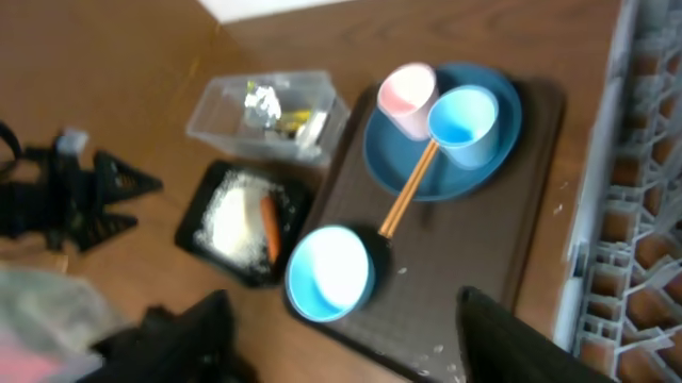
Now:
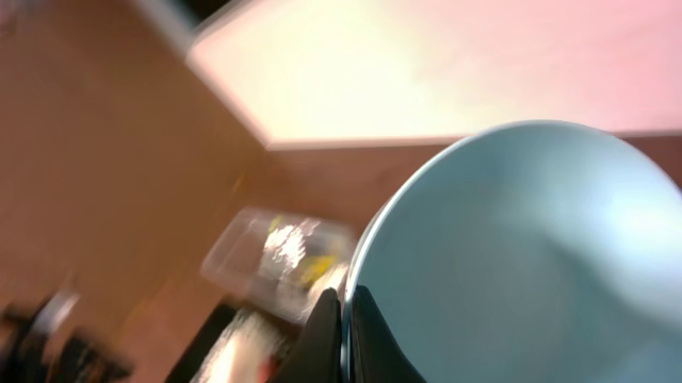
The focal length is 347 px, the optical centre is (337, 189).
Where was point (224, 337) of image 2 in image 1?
[220, 191]
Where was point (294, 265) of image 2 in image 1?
[278, 116]
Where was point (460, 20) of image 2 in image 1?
out of view
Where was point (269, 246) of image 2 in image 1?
[248, 104]
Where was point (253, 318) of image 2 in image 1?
[244, 171]
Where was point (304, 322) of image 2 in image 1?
[294, 162]
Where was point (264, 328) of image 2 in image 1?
[258, 175]
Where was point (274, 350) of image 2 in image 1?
[271, 188]
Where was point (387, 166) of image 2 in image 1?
[352, 19]
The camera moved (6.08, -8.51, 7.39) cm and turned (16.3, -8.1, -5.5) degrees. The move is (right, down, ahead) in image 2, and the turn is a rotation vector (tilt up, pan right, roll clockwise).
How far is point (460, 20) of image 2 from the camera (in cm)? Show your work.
Same point in image 1: out of view, so can't triangulate
Estimated depth ≈ 44.7 cm
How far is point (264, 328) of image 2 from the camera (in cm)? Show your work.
Same point in image 1: (258, 175)
Lens distortion: small
Corrected for the turn = (258, 175) rotated by (-16.3, 8.1, 5.5) degrees = (304, 269)
Parallax in y = 269 - 328 = -59 px
Pixels from centre = 269 - 189 = 80 px
Depth = (focal length × move down - pixels from centre × move ahead) / parallax = (347 × (-8.51) - 80 × 7.39) / (-59) = (-2952.97 - 591.2) / (-59) = -3544.17 / (-59) = 60.1 cm
